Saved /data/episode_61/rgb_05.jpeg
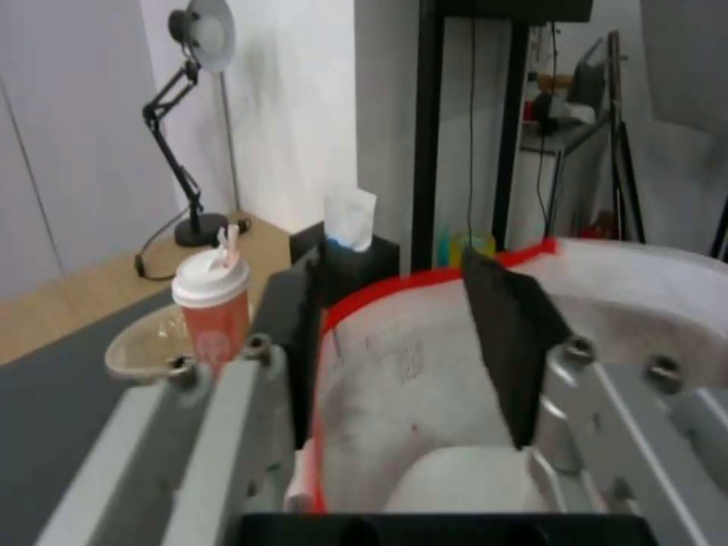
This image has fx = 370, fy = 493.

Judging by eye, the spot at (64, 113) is 1.13 meters from the camera.
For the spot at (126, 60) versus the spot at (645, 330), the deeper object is the spot at (126, 60).
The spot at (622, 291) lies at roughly 0.18 meters from the camera.
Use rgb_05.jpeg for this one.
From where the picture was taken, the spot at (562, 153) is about 1.54 meters away.
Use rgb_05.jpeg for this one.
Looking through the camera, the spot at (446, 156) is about 1.01 meters away.
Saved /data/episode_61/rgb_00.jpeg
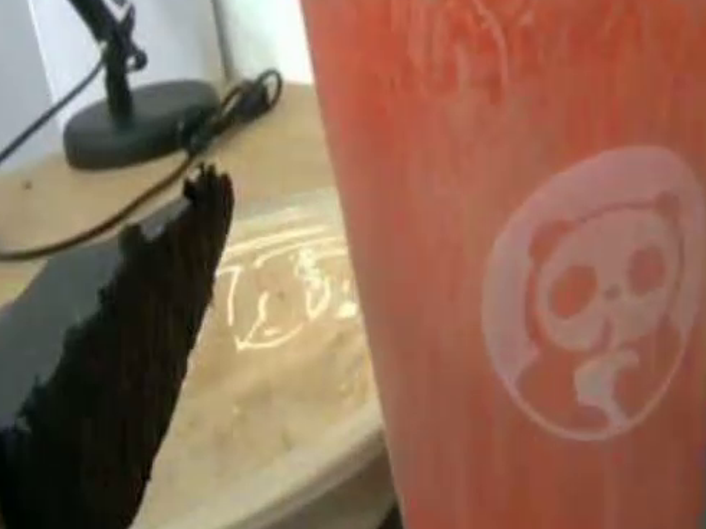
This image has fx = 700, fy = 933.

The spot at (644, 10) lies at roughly 0.08 meters from the camera.
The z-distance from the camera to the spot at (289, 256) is 0.29 meters.
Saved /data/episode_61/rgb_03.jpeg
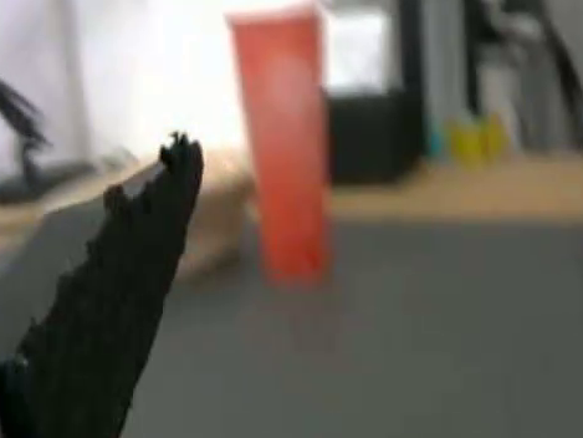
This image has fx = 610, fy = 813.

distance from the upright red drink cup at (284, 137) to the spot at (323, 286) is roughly 0.10 meters
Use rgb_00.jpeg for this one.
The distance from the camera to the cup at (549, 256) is 0.10 meters.
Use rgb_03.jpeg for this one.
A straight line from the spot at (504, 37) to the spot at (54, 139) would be 1.37 meters long.
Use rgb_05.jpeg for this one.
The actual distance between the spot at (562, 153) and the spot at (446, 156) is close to 0.82 meters.
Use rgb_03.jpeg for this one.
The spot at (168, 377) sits 0.43 meters from the camera.
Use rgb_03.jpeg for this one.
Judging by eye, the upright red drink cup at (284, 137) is 0.50 meters from the camera.
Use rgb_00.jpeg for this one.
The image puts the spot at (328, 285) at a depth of 0.29 meters.
